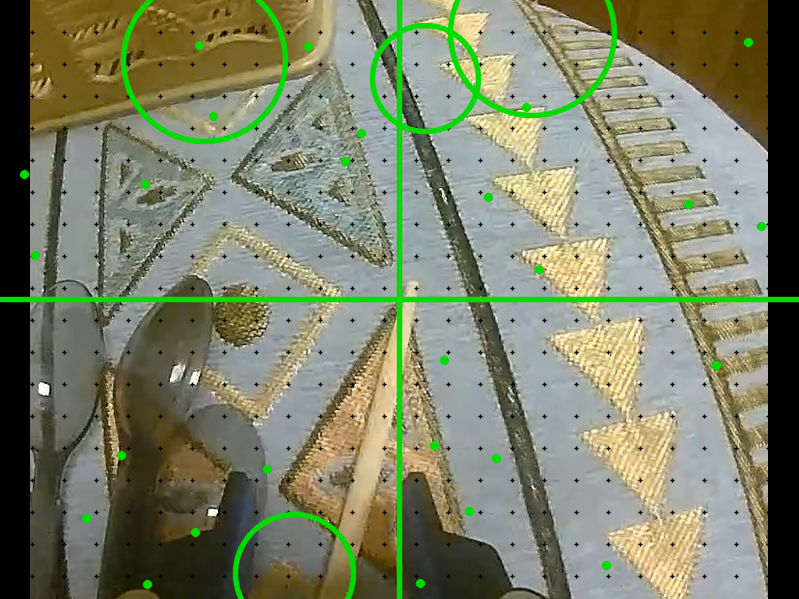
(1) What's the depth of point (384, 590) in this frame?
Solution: 13.4 centimetres
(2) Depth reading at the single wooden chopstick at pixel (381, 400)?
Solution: 15.4 centimetres
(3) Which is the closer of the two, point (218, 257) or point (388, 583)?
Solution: Point (388, 583)
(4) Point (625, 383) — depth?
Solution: 15.3 centimetres
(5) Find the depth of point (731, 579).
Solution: 12.9 centimetres
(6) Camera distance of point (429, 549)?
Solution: 9.1 centimetres
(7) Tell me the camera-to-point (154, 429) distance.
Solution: 15.2 centimetres
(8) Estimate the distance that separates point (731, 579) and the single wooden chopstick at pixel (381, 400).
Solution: 11.0 centimetres
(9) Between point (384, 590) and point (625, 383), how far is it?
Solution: 8.4 centimetres
